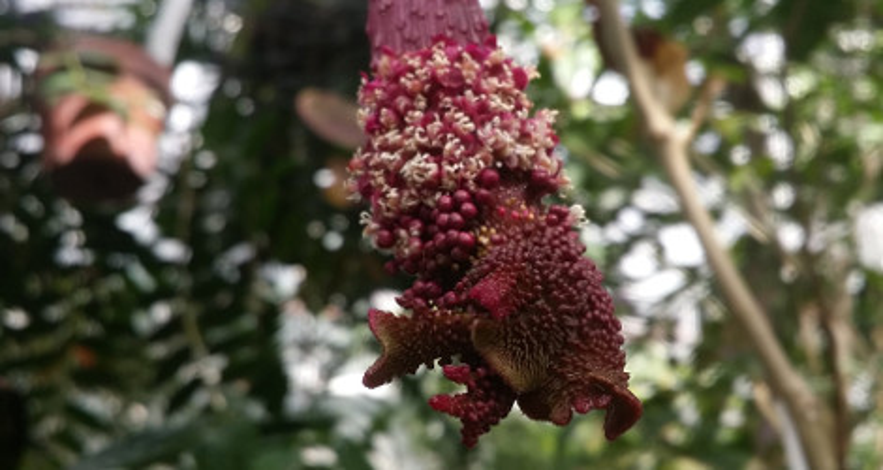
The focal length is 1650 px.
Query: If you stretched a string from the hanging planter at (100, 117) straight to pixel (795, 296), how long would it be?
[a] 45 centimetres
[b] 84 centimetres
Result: b
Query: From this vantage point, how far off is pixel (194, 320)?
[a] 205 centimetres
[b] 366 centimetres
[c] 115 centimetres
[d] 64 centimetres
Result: a
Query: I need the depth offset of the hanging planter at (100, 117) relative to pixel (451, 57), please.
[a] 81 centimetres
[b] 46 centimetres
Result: a
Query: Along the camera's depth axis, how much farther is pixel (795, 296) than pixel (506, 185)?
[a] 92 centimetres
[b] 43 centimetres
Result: a
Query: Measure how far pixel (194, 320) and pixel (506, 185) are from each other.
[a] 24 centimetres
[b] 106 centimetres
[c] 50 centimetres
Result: b
